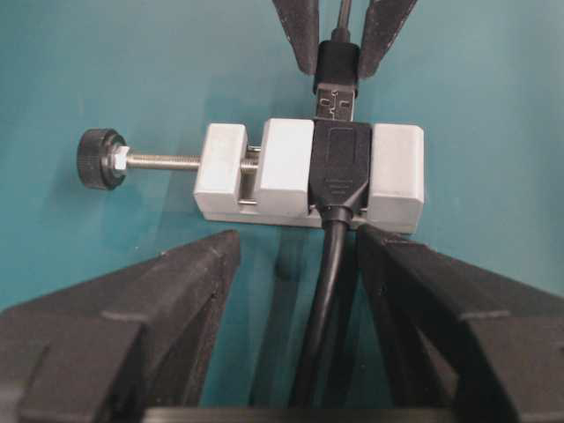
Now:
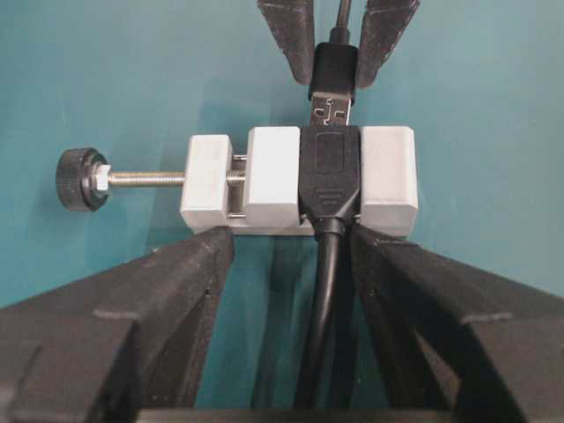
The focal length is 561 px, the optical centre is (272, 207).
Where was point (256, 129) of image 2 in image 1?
[271, 120]
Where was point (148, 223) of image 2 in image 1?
[162, 205]
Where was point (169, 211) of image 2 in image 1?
[183, 194]
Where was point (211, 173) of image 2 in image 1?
[226, 159]
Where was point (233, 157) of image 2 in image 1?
[248, 146]
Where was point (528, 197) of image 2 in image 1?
[529, 198]
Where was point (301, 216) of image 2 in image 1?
[310, 206]
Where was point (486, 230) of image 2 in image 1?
[487, 227]
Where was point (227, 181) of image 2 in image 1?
[241, 169]
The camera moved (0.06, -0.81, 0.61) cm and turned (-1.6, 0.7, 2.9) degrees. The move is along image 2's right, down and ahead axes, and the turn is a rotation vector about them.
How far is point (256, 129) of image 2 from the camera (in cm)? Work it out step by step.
Same point in image 1: (271, 120)
Lens distortion: small
Without the rotation = (271, 120) rotated by (1.6, -0.7, -2.9) degrees = (259, 104)
Disparity in y = 104 − 129 = -25 px
Pixels from centre = 104 − 207 = -103 px
Depth = (focal length × move down − pixels from centre × move ahead) ÷ disparity = (561 × (-0.81) − (-103) × 0.61) ÷ (-25) = (-454.41 − (-62.83)) ÷ (-25) = -391.58 ÷ (-25) = 15.7 cm
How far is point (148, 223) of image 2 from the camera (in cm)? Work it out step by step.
Same point in image 1: (162, 205)
Lens distortion: small
Without the rotation = (162, 205) rotated by (1.6, -0.7, -2.9) degrees = (154, 195)
Disparity in y = 195 − 223 = -28 px
Pixels from centre = 195 − 207 = -12 px
Depth = (focal length × move down − pixels from centre × move ahead) ÷ disparity = (561 × (-0.81) − (-12) × 0.61) ÷ (-28) = (-454.41 − (-7.32)) ÷ (-28) = -447.09 ÷ (-28) = 16.0 cm
